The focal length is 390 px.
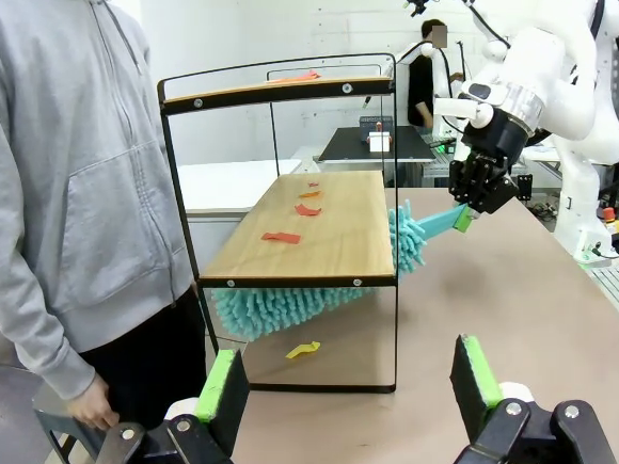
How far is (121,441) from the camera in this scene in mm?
85

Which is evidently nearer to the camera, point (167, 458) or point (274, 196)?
point (167, 458)

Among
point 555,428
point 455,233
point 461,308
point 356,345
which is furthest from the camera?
point 455,233

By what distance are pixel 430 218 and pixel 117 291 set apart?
45.6 cm

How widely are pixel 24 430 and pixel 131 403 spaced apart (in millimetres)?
1376

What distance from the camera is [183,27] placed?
210.4cm

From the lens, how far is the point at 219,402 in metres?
0.106

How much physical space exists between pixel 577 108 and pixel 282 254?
56.9cm

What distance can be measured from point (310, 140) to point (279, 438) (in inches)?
134.32

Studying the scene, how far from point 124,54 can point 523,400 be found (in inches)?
25.47

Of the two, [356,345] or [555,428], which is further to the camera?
[356,345]

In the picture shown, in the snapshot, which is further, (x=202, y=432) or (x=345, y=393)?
(x=345, y=393)

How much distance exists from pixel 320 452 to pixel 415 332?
0.234 m

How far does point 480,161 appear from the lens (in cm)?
51.4

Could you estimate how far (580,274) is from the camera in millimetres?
599

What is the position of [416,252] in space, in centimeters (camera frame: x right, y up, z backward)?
(14.4, -2.7, -50.6)

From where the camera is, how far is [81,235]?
1.464ft

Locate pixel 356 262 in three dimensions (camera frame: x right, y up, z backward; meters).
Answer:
(0.047, -0.031, -0.384)

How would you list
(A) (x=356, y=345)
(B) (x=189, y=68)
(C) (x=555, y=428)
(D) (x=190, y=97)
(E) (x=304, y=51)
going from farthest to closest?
(E) (x=304, y=51)
(B) (x=189, y=68)
(A) (x=356, y=345)
(D) (x=190, y=97)
(C) (x=555, y=428)

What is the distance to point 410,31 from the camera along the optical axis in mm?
3142

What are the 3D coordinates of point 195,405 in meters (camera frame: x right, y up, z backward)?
(-0.034, -0.052, -0.105)

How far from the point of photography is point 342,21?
3188mm

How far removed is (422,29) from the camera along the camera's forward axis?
3059 millimetres
